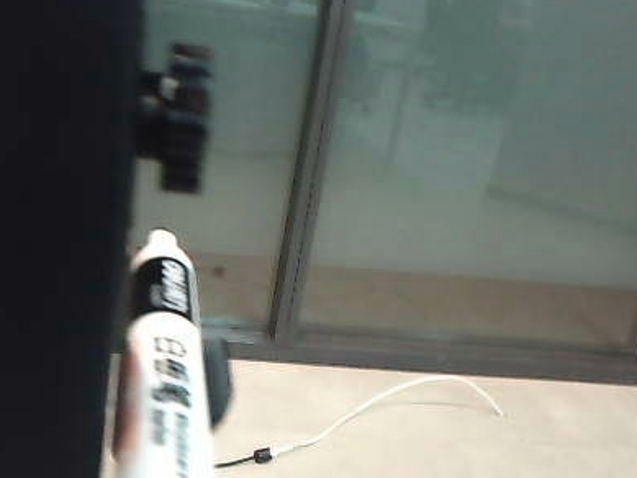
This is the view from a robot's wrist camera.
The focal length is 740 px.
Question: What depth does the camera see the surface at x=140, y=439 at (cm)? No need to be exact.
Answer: Roughly 11 cm

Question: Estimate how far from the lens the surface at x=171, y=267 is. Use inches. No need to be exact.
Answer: Roughly 7 in

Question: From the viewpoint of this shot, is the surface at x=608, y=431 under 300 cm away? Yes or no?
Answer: Yes

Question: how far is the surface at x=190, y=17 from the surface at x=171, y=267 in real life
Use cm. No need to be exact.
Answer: Roughly 160 cm

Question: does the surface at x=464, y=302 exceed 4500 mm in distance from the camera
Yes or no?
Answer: No

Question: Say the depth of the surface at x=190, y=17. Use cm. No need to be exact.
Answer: Roughly 166 cm

